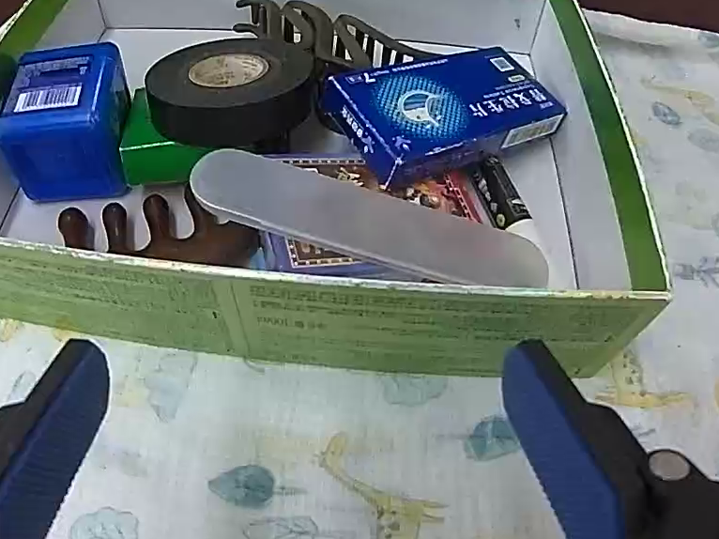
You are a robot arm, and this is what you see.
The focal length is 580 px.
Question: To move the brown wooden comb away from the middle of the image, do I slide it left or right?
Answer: left

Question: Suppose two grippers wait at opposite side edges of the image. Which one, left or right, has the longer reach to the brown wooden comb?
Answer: right

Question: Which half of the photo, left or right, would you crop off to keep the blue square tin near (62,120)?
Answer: right

